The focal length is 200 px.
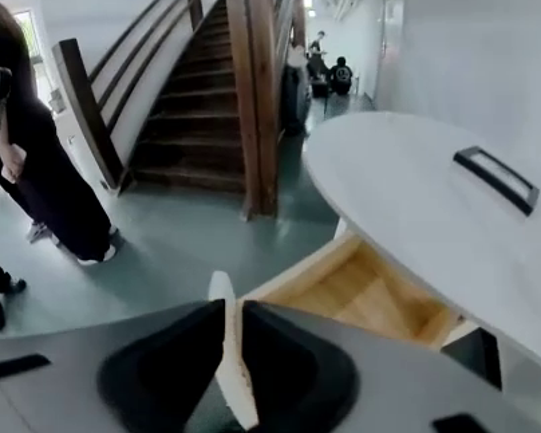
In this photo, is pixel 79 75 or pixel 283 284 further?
pixel 79 75

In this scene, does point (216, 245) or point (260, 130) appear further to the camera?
point (216, 245)

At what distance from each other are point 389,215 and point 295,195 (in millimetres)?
1300

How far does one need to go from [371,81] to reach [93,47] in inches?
170.19

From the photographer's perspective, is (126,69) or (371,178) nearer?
(371,178)

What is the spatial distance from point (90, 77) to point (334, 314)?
2.01 meters

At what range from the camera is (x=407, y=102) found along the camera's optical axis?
1918 millimetres

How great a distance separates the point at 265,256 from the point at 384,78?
333.1 cm

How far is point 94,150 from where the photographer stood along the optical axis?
3.886 feet

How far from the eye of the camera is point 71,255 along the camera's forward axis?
3.334 ft

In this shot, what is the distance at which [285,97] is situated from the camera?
6.158ft

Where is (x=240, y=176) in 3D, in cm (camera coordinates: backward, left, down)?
(-142.4, 21.5, -29.1)

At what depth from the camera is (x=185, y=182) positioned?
1484 millimetres

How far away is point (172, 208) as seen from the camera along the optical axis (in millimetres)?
1351

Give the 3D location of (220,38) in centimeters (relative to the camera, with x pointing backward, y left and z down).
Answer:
(-180.2, 51.7, -208.4)

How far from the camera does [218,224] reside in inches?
50.49

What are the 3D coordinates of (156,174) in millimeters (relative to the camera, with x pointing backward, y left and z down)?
(-1463, 935, -337)

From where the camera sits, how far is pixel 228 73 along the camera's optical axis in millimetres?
1585

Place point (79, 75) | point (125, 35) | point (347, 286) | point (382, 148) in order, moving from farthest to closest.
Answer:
1. point (125, 35)
2. point (79, 75)
3. point (347, 286)
4. point (382, 148)

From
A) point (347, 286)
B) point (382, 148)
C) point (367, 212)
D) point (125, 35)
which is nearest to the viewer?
point (367, 212)

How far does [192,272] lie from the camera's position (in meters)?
1.05

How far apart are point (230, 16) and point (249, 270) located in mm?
1192

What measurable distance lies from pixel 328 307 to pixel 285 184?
1.27m
